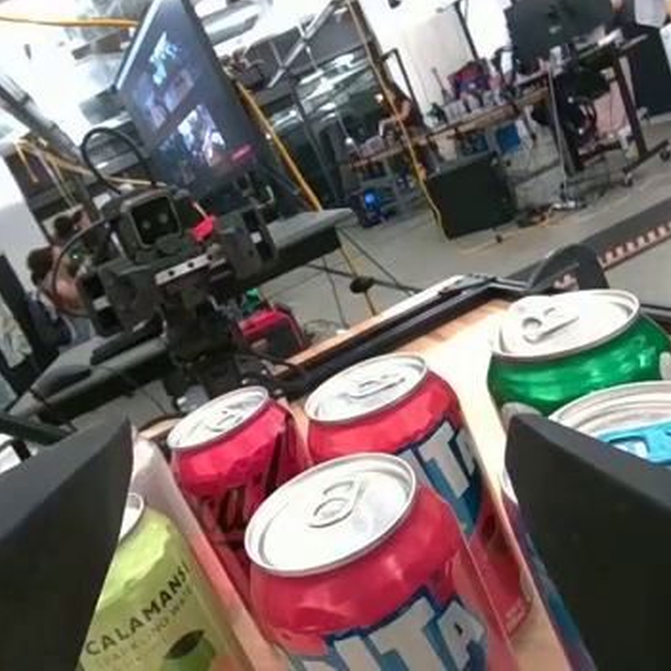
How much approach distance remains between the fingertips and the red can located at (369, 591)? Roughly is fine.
approximately 0.03 meters
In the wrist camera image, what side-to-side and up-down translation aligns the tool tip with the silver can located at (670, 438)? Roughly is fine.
right: 0.08 meters, down: 0.02 meters
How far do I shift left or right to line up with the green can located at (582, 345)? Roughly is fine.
right: 0.09 meters
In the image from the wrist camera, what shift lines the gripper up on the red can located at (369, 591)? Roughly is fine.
right: 0.01 meters, down: 0.06 meters
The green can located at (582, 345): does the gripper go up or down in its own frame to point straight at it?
down
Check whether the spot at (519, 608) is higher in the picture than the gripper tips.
no
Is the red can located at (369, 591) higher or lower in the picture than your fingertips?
lower
